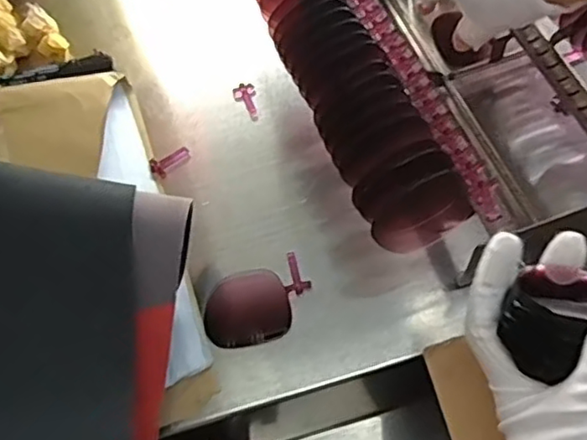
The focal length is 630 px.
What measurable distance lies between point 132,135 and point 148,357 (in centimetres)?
18.9

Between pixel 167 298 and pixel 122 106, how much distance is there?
0.642 ft

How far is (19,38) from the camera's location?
49.9 centimetres

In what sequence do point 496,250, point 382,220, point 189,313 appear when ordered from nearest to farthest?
point 496,250
point 382,220
point 189,313

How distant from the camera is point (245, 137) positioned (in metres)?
0.467

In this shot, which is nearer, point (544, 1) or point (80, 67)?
point (544, 1)

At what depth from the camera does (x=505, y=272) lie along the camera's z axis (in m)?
0.285

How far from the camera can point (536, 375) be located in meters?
0.269

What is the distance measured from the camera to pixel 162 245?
1.158ft

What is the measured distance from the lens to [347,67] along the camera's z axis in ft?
1.177

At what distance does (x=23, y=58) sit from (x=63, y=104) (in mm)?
94

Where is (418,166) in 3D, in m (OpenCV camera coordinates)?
(0.065, -0.028, 0.325)

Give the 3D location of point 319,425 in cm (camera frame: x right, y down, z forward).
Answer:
(2.1, 16.1, 50.0)

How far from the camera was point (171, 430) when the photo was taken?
1.196 feet

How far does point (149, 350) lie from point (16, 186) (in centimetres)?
11.8

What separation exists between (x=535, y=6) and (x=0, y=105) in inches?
14.58

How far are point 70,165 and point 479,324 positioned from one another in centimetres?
29.7

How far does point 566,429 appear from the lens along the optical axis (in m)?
0.247

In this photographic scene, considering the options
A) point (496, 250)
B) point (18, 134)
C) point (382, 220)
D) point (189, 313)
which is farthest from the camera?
point (18, 134)

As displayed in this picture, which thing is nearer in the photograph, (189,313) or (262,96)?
(189,313)

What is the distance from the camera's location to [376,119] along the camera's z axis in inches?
13.43

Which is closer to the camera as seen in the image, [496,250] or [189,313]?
[496,250]

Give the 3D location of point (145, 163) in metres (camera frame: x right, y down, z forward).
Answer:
(-0.107, -0.041, 0.456)
